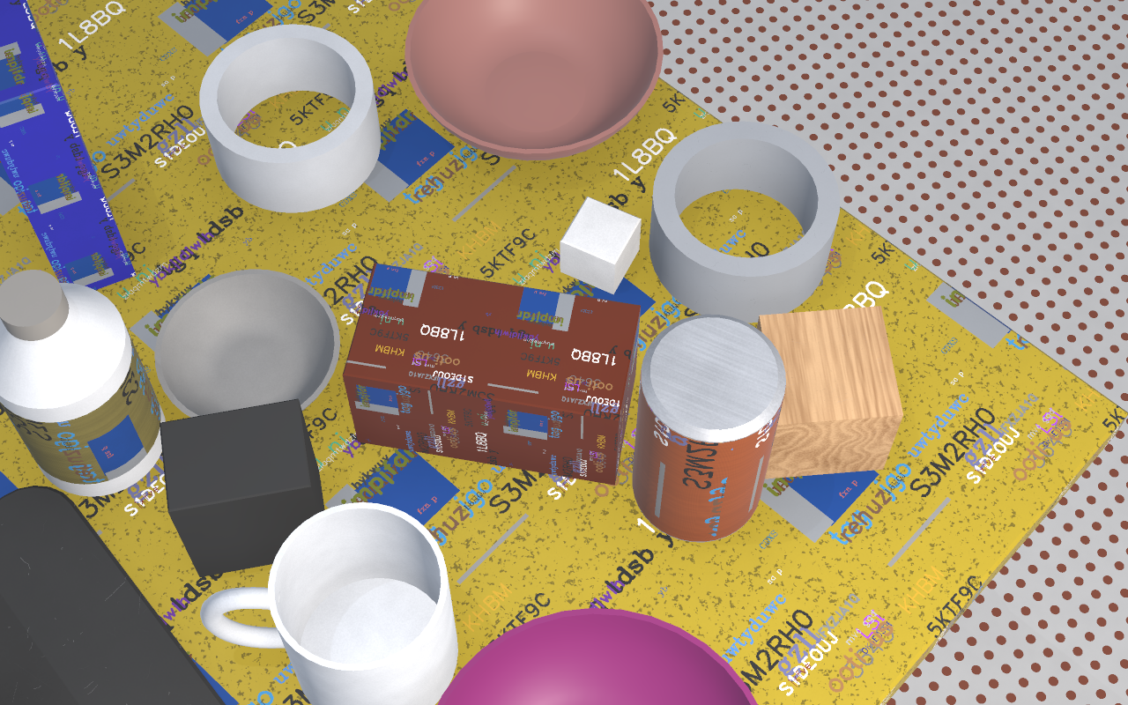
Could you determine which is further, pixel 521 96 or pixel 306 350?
pixel 521 96

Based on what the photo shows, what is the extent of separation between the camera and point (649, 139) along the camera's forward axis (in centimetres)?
100.6

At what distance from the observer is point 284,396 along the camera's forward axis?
921 millimetres

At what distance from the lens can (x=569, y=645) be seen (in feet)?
2.728

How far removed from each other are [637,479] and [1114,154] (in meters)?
1.452

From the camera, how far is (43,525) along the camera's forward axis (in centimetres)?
87.8

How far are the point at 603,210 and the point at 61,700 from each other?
0.372 metres

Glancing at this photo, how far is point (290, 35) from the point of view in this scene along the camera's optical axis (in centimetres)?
98.2

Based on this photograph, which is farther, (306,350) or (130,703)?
(306,350)

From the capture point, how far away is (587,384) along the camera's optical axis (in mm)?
844

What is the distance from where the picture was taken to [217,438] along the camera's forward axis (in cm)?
82.2

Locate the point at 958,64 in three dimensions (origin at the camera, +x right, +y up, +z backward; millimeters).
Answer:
(496, 362, -2207)

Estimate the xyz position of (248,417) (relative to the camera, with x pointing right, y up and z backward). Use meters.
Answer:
(-0.149, -0.031, -0.828)

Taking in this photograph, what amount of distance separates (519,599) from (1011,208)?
1.384m

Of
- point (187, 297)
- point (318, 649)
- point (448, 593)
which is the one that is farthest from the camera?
point (187, 297)

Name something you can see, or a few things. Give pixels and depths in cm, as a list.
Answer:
- mug [353, 609]: 86.3 cm

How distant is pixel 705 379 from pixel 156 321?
325 mm

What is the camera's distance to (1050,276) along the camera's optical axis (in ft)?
6.742
